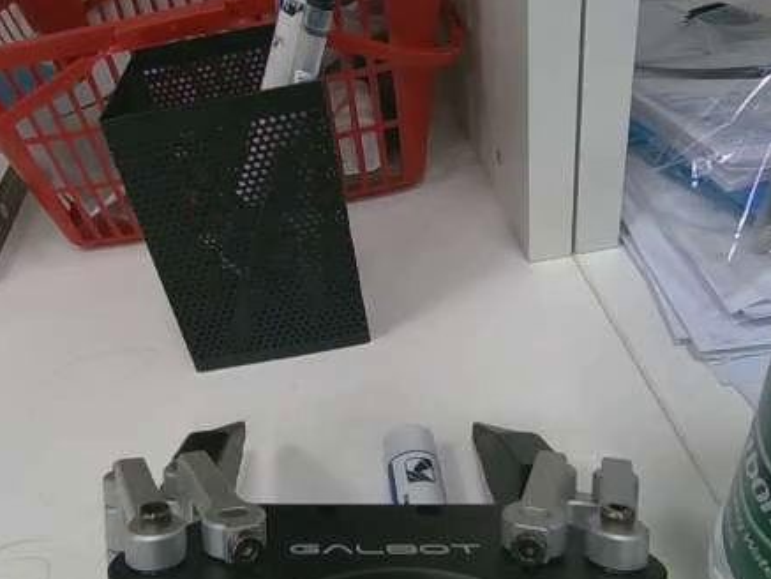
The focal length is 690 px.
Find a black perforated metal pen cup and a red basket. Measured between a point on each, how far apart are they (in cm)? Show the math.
Black perforated metal pen cup: pixel (226, 165), depth ≈ 22.6 cm
Red basket: pixel (36, 59), depth ≈ 28.5 cm
Offset in the image plane ≈ 10.3 cm
Depth offset = 28.5 − 22.6 = 5.9 cm
Distance = √(offset in the image plane² + depth offset²) = √(10.3² + 5.9²) = 11.9 cm
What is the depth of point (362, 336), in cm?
27.3
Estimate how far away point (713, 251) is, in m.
0.26
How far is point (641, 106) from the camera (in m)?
0.30
